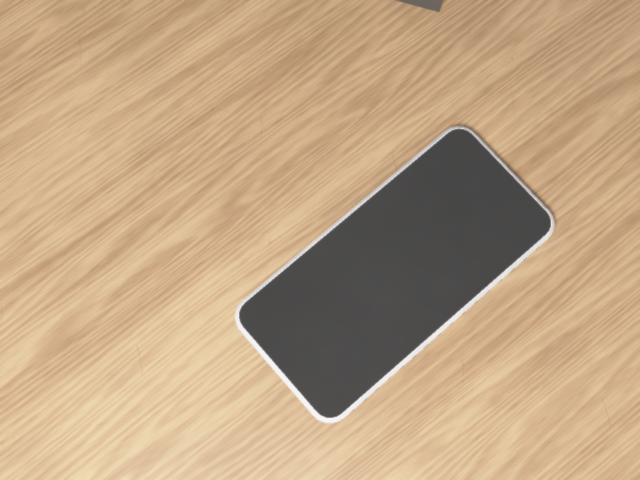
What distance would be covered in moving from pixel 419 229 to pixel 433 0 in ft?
0.413

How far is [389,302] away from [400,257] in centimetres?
2.4

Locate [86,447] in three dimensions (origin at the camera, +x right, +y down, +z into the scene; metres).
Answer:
(-0.113, 0.101, 0.549)

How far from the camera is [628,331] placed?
567mm

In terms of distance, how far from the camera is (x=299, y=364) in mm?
552

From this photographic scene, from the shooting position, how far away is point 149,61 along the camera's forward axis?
0.603 metres

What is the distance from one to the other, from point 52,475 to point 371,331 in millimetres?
169

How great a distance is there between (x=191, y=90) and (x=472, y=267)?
0.175 meters

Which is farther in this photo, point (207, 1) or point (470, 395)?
point (207, 1)

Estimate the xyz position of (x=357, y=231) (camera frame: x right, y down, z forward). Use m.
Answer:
(0.019, -0.004, 0.571)

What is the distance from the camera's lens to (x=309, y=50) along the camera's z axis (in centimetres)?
60.6

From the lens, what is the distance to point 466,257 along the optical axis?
0.568m

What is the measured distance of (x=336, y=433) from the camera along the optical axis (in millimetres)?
552

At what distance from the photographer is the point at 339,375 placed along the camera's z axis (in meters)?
0.551

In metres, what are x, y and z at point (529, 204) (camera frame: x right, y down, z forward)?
(0.106, -0.018, 0.575)

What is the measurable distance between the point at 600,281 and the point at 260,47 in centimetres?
21.6

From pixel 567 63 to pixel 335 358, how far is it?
204mm

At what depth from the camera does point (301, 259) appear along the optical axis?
56.6cm

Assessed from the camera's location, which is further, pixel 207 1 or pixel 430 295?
pixel 207 1

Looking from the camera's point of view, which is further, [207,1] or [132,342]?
[207,1]

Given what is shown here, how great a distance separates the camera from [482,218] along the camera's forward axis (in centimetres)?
57.3
